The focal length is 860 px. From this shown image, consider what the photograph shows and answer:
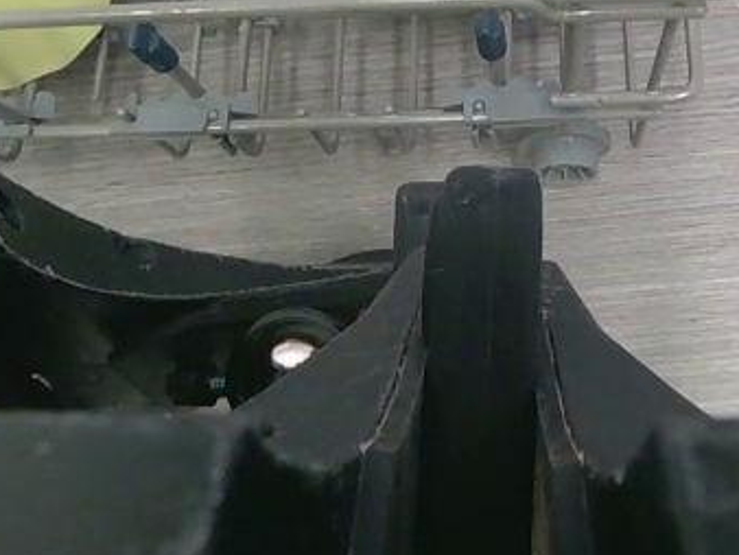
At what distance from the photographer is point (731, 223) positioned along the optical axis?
0.328 meters

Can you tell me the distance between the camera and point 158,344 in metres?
0.174

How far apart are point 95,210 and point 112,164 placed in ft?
0.068

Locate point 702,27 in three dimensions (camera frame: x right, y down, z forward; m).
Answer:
(0.141, -0.105, 0.339)

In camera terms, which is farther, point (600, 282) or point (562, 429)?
point (600, 282)

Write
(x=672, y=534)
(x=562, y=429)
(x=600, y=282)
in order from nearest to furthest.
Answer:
(x=672, y=534)
(x=562, y=429)
(x=600, y=282)

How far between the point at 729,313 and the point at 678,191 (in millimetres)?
53

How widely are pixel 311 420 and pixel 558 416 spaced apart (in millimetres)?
23

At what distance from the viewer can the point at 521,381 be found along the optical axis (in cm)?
9.8

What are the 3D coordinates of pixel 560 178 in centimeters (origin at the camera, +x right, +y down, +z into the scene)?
(7.7, -4.0, 33.7)

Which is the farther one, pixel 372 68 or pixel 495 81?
pixel 372 68

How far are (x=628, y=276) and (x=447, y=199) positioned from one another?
247 millimetres

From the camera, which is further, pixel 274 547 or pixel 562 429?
pixel 562 429

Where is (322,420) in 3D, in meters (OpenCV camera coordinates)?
(-0.004, 0.013, 0.081)

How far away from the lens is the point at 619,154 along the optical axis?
340mm

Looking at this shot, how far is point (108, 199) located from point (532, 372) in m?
0.311

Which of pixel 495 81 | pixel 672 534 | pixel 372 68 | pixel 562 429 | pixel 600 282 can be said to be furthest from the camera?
pixel 372 68

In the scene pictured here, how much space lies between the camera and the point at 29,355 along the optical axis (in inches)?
6.20

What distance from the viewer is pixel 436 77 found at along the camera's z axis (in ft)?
1.175

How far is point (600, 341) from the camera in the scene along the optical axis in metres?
0.102

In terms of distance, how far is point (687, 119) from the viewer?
1.102ft

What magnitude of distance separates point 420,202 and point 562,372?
78mm

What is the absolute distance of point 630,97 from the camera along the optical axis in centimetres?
24.7
